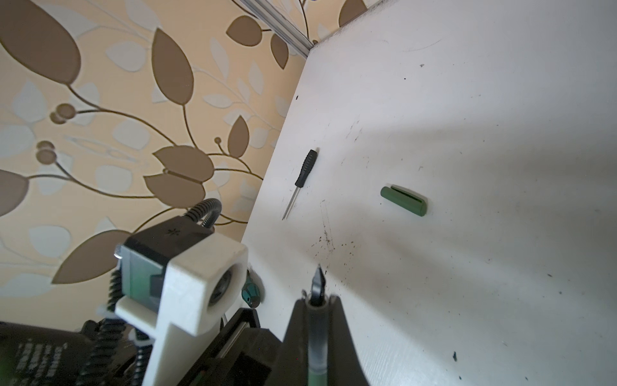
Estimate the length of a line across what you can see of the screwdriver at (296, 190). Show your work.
True size ≈ 13.7 cm
Endpoints: (286, 216), (314, 150)
Size in pixels = √((314 − 286)² + (216 − 150)²) = 72 px
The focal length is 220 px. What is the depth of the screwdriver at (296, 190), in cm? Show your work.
Distance from the camera = focal length × true size / size in pixels = 220 × 13.7 / 72 = 41.9 cm
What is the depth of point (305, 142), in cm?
47.9
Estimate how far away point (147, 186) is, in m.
0.519
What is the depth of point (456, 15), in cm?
27.7
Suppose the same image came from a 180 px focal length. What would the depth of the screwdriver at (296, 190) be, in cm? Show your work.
Distance from the camera = focal length × true size / size in pixels = 180 × 13.7 / 72 = 34.2 cm
